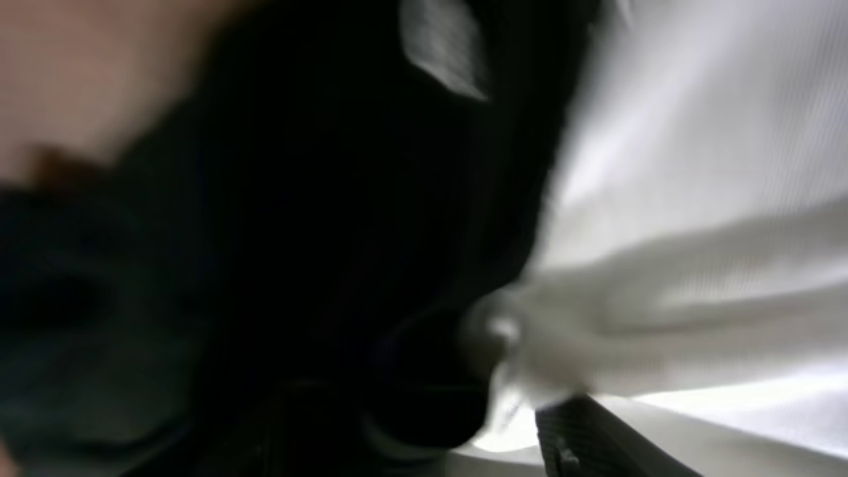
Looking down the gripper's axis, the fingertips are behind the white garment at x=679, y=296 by 0.008 meters.
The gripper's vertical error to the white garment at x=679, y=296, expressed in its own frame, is 0.021 meters up.
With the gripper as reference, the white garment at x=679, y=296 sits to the right.
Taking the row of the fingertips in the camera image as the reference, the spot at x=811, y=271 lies above it.
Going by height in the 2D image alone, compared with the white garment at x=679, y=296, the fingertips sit lower.
